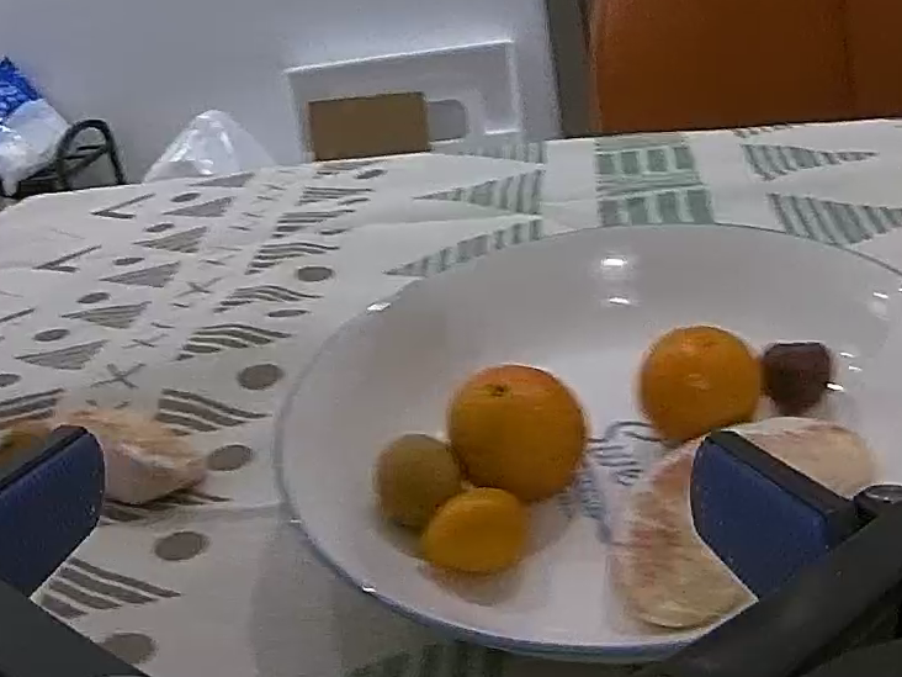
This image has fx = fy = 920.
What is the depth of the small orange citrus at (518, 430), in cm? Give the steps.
Actual size: about 4.1 cm
Edges: (450, 406), (582, 453)
Size in pixels = sqrt((582 - 450)^2 + (453 - 406)^2) = 140 px
Depth = focal length * actual size / size in pixels = 920 * 4.1 / 140 = 26.9 cm
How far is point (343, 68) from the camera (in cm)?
183.0
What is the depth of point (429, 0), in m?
1.772
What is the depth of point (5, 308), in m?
0.482
